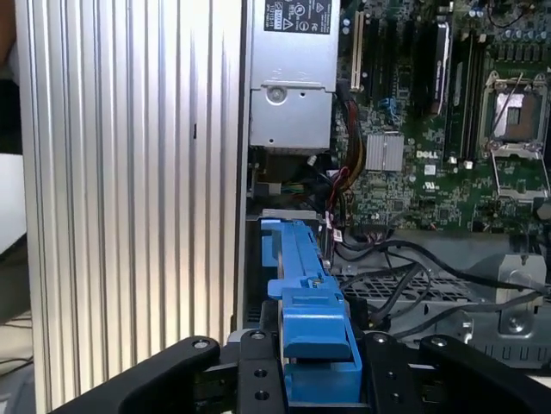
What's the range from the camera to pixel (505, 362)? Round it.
35 cm
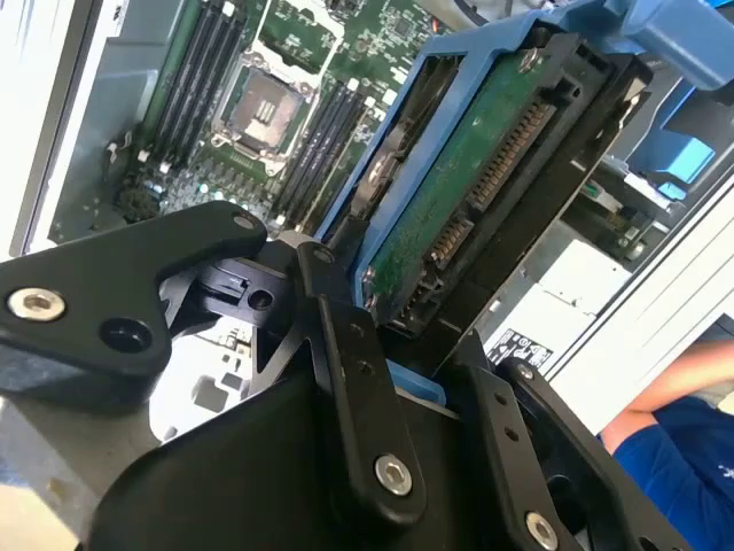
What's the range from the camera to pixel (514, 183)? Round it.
10 cm
